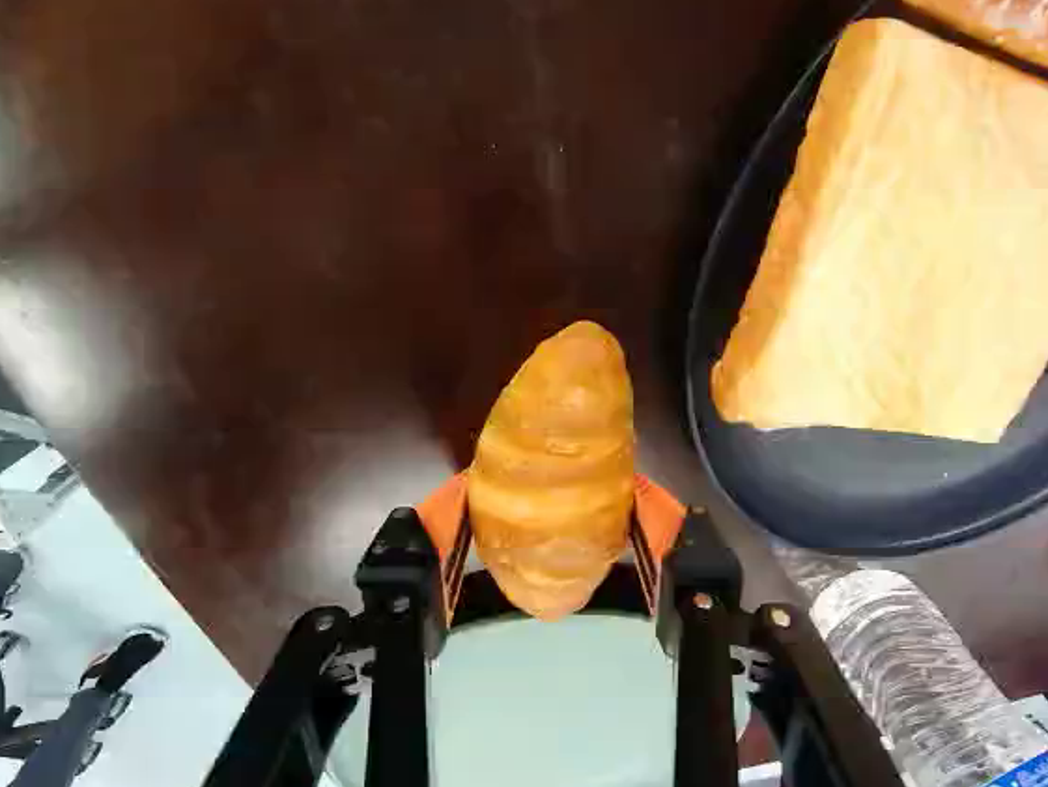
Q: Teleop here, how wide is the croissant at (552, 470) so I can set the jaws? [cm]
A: That'd be about 5.8 cm.
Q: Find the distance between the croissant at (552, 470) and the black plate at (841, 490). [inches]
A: About 5.9 in, straight-line.
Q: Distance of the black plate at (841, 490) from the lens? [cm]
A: Close to 21.1 cm.
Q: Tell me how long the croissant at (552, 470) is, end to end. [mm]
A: That's around 109 mm.
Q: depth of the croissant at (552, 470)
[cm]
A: Roughly 15.5 cm from the viewpoint.
